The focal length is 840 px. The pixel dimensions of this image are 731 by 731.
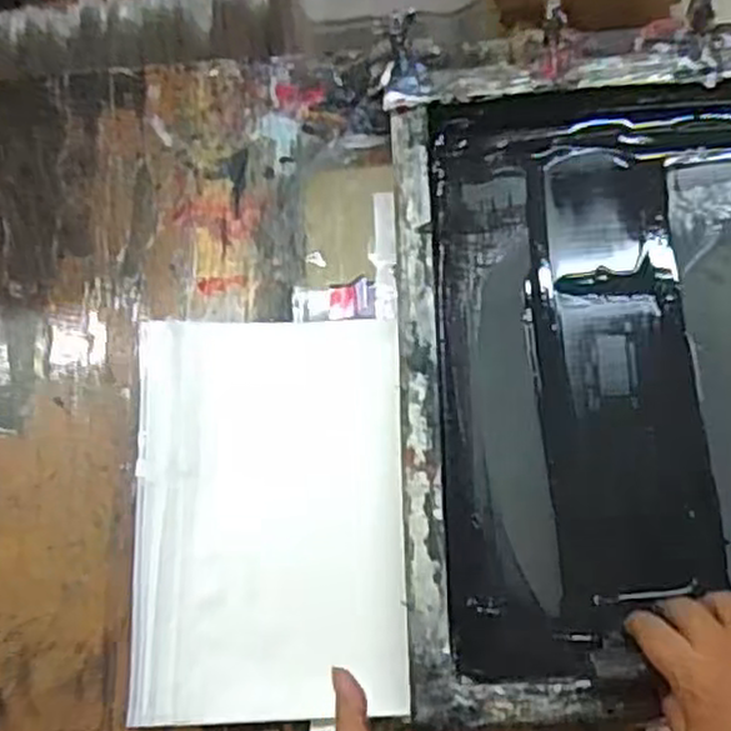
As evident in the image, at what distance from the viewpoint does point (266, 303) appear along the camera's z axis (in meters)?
0.708

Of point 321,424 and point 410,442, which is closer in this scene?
point 410,442

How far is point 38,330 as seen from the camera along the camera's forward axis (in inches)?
28.93

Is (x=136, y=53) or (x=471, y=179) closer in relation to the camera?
(x=471, y=179)

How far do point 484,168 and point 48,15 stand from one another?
1.427 m

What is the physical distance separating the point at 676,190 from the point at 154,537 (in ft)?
1.595

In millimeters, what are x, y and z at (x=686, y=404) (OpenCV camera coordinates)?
(241, 29, 607)

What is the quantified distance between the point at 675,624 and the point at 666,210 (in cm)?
34.4

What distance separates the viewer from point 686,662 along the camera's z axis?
441mm

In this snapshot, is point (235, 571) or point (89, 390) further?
point (89, 390)

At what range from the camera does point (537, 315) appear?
655 mm

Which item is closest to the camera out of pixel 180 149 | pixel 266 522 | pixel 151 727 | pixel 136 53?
pixel 151 727

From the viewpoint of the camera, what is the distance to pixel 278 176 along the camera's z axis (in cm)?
74.5

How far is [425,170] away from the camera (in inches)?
26.47

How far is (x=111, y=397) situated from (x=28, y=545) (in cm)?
12.9

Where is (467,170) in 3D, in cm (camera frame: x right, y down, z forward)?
(8.7, -15.8, 70.6)

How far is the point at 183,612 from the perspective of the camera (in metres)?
0.617

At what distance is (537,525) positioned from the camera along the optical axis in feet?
1.942

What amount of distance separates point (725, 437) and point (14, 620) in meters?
0.548

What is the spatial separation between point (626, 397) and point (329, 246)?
0.273m

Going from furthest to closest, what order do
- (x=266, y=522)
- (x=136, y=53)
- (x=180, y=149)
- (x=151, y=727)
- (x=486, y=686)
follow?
1. (x=136, y=53)
2. (x=180, y=149)
3. (x=266, y=522)
4. (x=151, y=727)
5. (x=486, y=686)

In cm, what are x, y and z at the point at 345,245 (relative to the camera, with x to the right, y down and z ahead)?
(-1.3, -9.6, 71.2)

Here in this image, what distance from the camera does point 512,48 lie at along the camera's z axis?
2.445 ft
